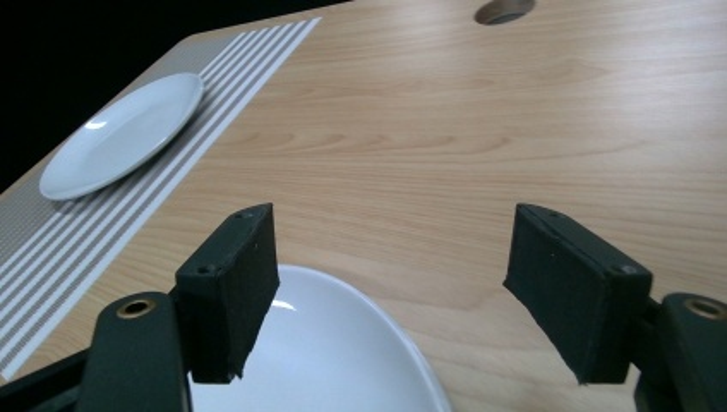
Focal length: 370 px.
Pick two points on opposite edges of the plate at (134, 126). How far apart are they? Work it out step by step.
Actual size ≈ 20.1 cm
Edges: (40, 191), (203, 83)
Apparent size = √((203 − 40)² + (191 − 83)²) = 196 px
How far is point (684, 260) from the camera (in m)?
0.145
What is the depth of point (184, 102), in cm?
43.5
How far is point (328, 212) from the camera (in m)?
0.235
